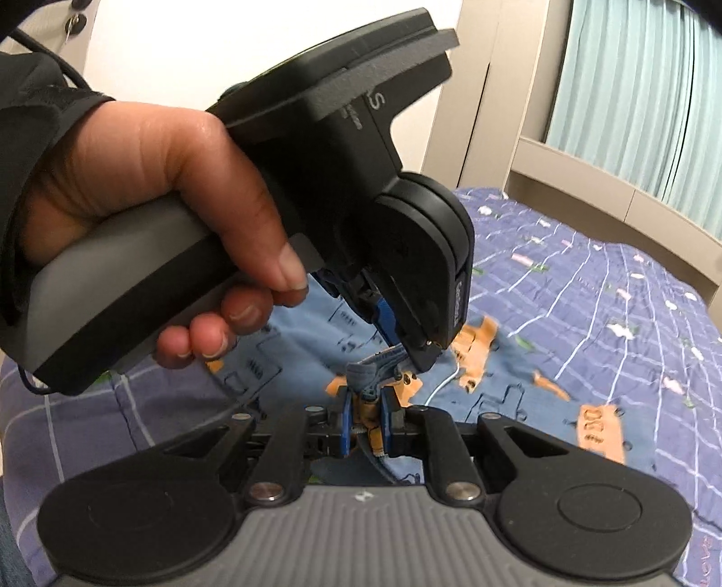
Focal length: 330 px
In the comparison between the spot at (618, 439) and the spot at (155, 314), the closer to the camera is the spot at (155, 314).
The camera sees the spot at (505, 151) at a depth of 62 inches.
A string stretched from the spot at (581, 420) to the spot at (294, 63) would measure 11 inches.
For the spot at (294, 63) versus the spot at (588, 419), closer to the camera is the spot at (294, 63).
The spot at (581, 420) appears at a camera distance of 8 inches.
